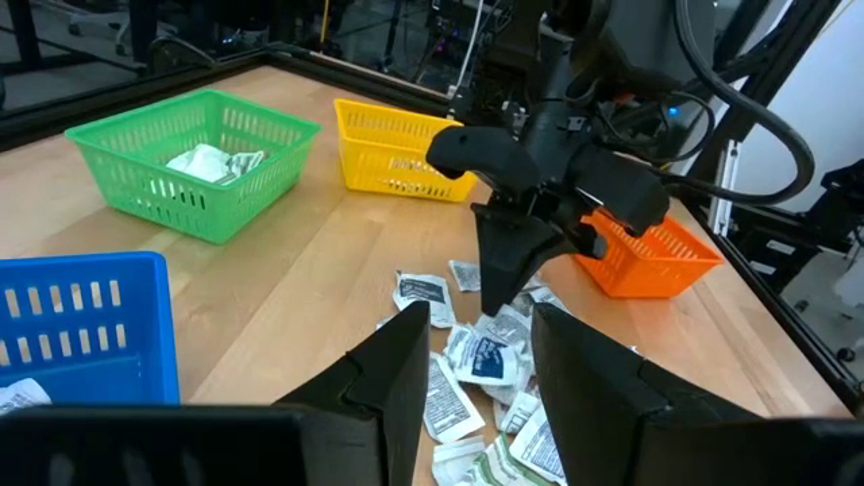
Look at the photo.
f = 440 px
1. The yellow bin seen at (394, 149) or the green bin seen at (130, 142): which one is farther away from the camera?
That's the yellow bin.
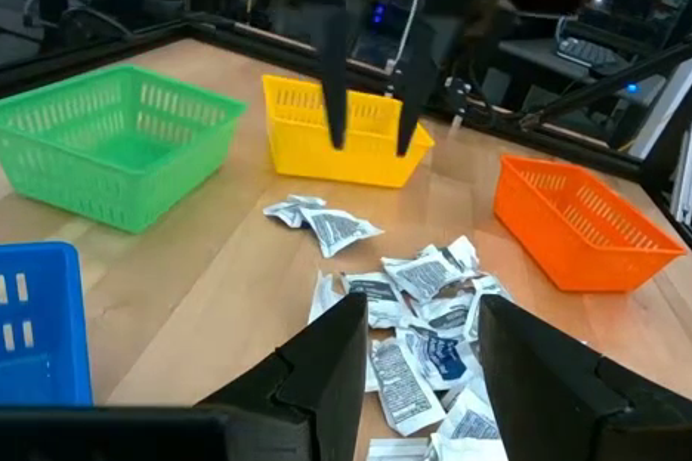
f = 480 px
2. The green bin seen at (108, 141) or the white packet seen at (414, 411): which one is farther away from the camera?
That's the green bin.
